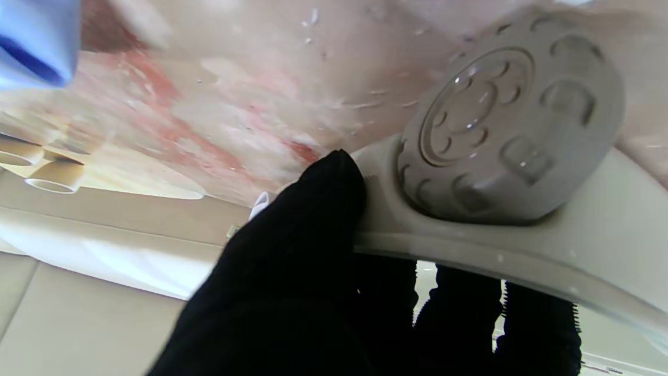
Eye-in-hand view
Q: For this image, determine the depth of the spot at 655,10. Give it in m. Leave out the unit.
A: 0.074
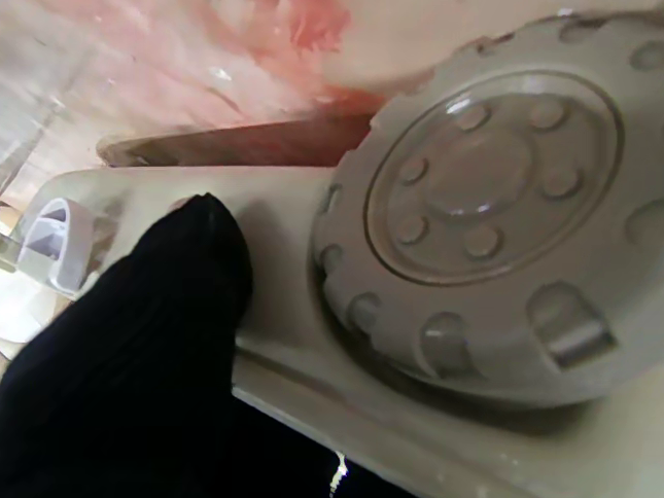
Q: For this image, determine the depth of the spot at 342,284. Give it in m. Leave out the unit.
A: 0.097
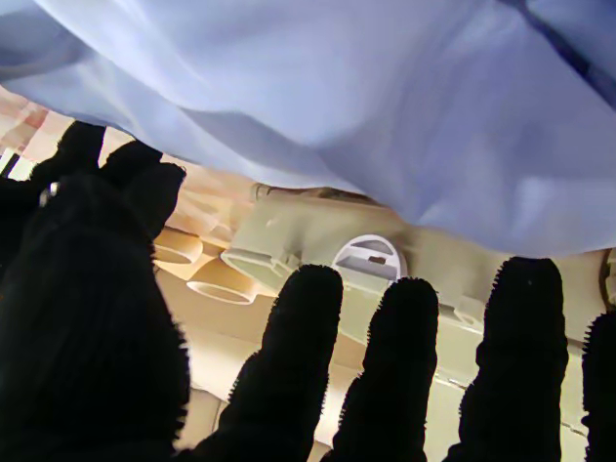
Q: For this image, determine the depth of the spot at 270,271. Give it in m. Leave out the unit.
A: 0.289
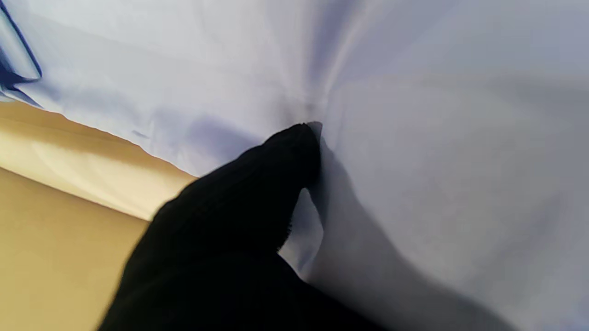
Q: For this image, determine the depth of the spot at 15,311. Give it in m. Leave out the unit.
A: 0.253
